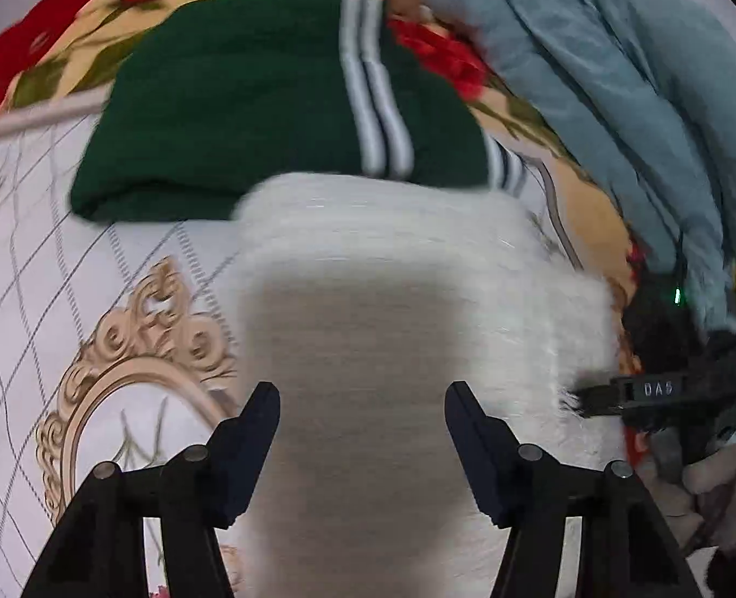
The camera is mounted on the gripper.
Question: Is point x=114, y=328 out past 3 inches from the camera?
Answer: Yep

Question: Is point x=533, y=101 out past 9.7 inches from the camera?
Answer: Yep

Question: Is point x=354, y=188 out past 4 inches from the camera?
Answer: Yep

